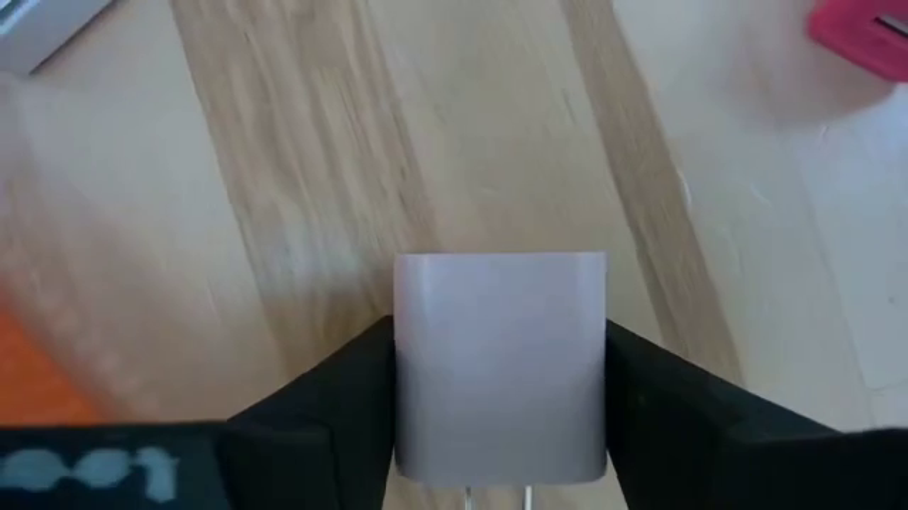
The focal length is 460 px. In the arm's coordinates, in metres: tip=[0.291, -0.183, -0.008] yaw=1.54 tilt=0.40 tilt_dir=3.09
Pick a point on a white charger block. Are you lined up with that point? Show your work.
White charger block: at (500, 360)
Spot straight below the gripper: (500, 339)
Error right in the picture ≈ -0.003 m
Error up in the picture ≈ -0.001 m
Picture right, in the arm's axes = (cos(yaw), sin(yaw)) = (cos(1.54), sin(1.54)) = (0.031, 1.000)
Picture up, in the arm's axes = (-sin(yaw), cos(yaw)) = (-1.000, 0.031)
Move = error right × picture right + error up × picture up = -0.003 × (0.031, 1.000) + (-0.001) × (-1.000, 0.031) = (0.001, -0.003) m
Target = tip + move = (0.291, -0.183) + (0.001, -0.003) = (0.292, -0.186) m
Length of the move = √(0.001² + (-0.003)²) = 0.003 m
Lined up (within 0.02 m)? 0.003 < 0.02, so yes
